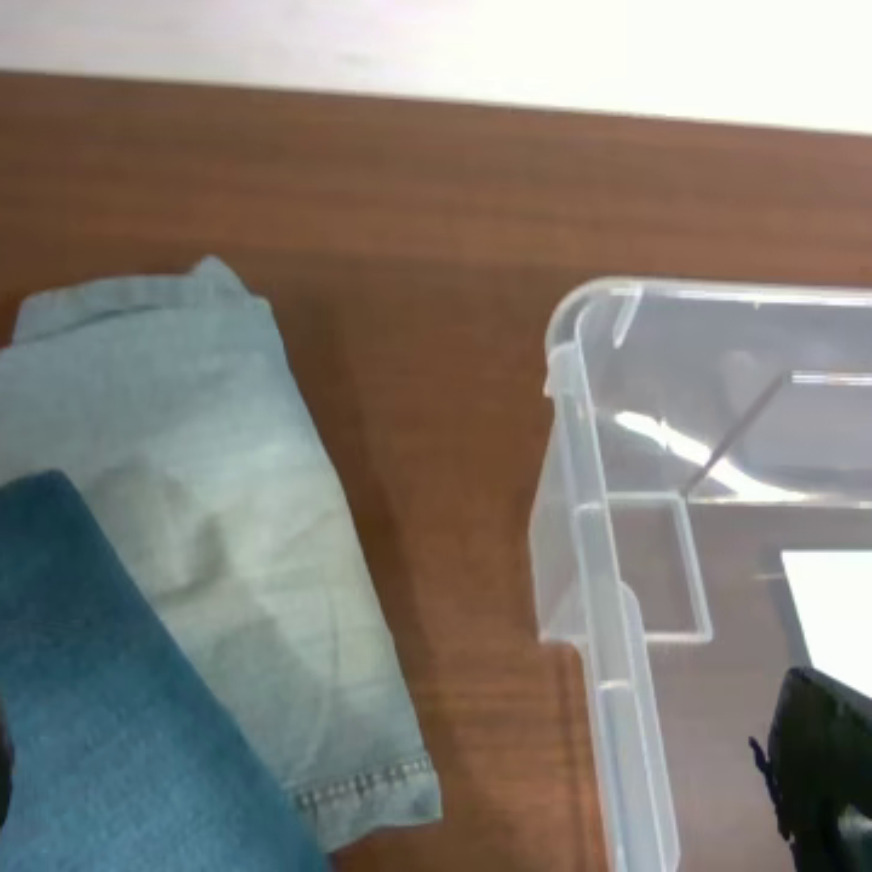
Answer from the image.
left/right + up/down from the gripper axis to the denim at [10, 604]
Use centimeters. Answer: Left: 11.8 cm, then down: 8.0 cm
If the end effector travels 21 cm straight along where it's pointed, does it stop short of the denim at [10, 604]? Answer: No
